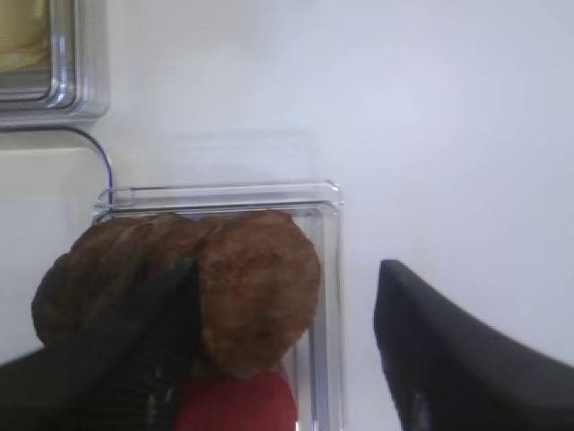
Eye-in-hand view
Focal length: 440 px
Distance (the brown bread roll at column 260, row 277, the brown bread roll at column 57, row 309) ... 10.0 centimeters
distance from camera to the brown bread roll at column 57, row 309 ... 20.5 centimeters
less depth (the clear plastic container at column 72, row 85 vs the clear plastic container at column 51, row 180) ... the clear plastic container at column 72, row 85
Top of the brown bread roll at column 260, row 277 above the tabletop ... 6.5 centimeters
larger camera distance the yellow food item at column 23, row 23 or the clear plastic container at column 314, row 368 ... the clear plastic container
